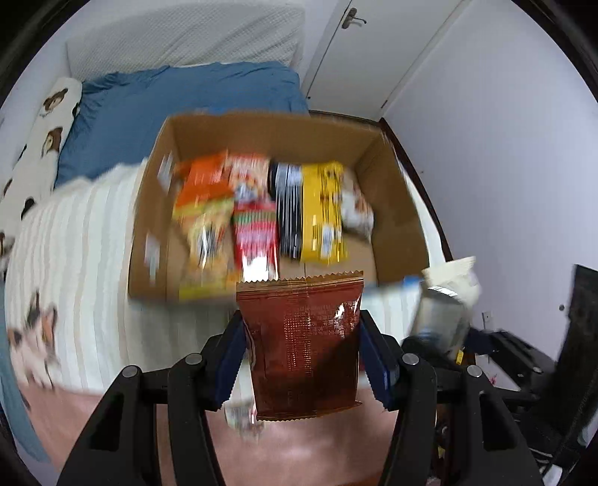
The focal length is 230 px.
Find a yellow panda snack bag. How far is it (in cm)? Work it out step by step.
Pixel: (322, 179)
Edges: (302, 213), (340, 212)
Apparent size = √((340 − 302)² + (213 − 212)²) = 38 px
Real size ≈ 5.5 cm
Distance = focal length × real size / apparent size = 230 × 5.5 / 38 = 33.3 cm
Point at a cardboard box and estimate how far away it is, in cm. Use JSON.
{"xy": [293, 139], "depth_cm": 32.5}
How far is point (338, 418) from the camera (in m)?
0.279
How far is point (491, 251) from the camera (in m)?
1.184
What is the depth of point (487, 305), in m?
1.234
